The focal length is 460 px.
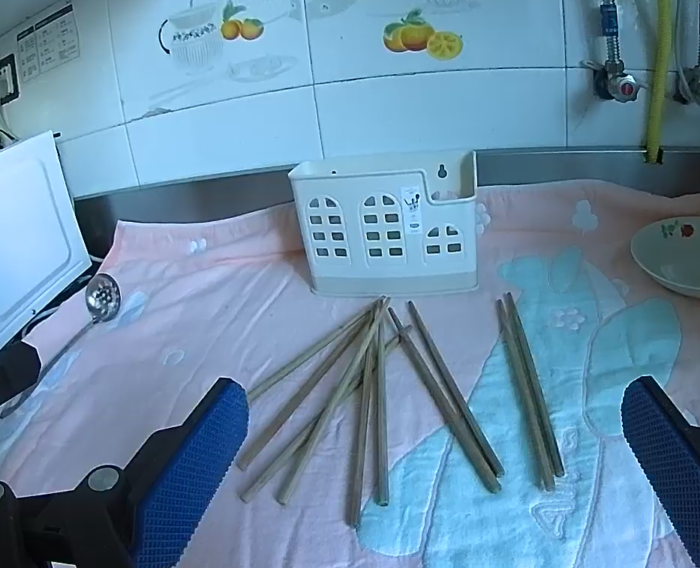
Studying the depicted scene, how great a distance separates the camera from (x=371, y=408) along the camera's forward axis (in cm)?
36.5

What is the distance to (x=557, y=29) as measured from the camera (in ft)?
1.533

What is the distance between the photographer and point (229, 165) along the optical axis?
2.147ft

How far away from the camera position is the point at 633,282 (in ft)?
1.458

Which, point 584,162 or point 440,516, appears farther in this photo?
point 584,162

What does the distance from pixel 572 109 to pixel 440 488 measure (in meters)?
0.486

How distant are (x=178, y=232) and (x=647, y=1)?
747 millimetres

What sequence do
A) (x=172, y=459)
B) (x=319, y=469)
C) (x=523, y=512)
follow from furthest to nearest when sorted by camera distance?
(x=319, y=469) → (x=523, y=512) → (x=172, y=459)

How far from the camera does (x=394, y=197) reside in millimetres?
452

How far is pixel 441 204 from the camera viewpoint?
0.449 meters

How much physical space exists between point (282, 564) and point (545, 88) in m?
0.577

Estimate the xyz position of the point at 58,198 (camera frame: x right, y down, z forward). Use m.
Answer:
(-0.475, -0.124, 0.624)

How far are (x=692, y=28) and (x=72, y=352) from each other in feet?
2.882

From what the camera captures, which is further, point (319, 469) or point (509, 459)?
point (319, 469)

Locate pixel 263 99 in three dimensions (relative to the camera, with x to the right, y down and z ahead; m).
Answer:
(-0.126, -0.250, 0.594)

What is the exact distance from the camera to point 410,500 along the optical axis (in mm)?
283

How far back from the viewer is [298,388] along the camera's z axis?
15.74 inches

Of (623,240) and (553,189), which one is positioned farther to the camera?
(553,189)

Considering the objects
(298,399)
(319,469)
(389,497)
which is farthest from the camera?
(298,399)

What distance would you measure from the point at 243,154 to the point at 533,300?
1.455 feet

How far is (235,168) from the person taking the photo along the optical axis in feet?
2.150

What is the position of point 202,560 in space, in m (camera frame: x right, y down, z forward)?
(-0.106, 0.183, 0.258)

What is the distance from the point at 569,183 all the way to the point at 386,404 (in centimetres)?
37.9
